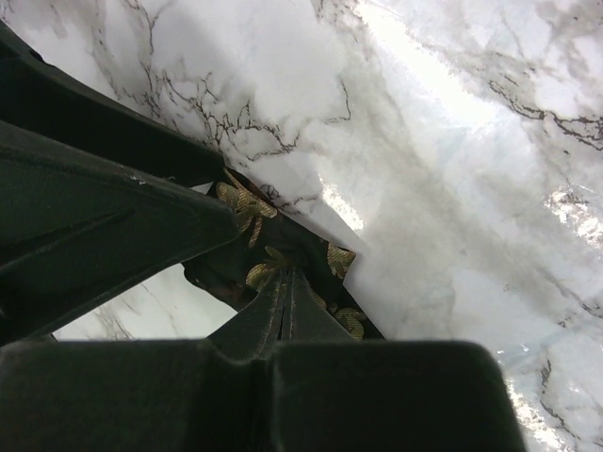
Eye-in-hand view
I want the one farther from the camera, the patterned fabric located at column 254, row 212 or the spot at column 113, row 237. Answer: It would be the patterned fabric located at column 254, row 212.
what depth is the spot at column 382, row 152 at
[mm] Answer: It's roughly 144 millimetres from the lens.
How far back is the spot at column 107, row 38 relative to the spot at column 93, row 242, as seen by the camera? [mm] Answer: by 79 millimetres
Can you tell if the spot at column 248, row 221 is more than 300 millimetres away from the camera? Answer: nope
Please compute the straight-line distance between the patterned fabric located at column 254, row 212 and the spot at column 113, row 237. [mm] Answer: Close to 56 millimetres.
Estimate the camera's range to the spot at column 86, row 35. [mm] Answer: Somewhere near 196 millimetres.
